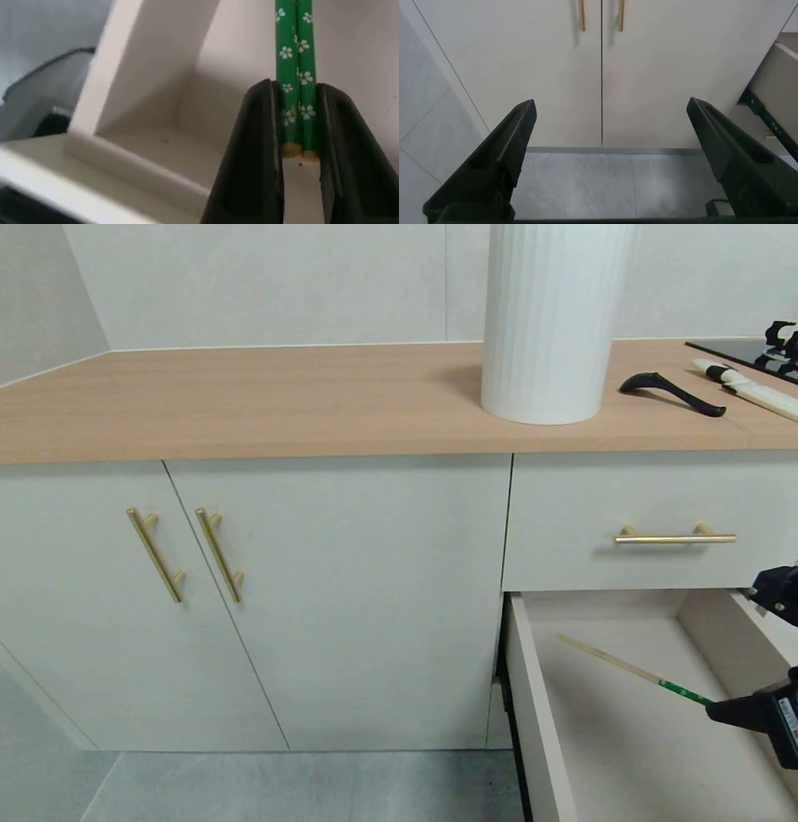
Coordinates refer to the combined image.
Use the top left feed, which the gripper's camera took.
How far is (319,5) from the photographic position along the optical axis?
362 millimetres

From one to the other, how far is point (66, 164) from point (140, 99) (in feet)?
0.28

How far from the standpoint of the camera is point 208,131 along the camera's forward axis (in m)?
0.40

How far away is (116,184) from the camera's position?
253mm

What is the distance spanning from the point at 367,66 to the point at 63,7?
69.7 cm

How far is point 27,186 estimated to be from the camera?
0.24 metres

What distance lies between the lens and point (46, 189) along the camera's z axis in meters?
0.24

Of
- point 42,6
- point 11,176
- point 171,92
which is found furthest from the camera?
point 42,6

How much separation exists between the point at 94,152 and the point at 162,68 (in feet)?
0.32

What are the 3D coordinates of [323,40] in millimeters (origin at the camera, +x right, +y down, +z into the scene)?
(118, -68, 364)

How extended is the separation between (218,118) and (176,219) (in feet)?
0.57

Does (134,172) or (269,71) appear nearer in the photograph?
(134,172)

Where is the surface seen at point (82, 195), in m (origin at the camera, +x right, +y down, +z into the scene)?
(-0.063, 0.046, 0.235)

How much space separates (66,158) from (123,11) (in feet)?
0.32

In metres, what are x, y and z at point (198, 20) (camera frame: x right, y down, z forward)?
(0.000, -0.082, 0.360)

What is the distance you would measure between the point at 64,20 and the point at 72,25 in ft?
0.07

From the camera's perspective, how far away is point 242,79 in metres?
0.39

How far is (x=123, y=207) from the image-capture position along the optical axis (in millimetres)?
230

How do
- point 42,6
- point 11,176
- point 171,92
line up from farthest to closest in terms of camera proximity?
point 42,6 → point 171,92 → point 11,176

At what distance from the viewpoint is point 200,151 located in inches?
13.56

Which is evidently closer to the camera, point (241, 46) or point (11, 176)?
point (11, 176)

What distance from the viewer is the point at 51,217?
42.0cm

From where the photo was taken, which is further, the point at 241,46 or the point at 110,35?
the point at 241,46
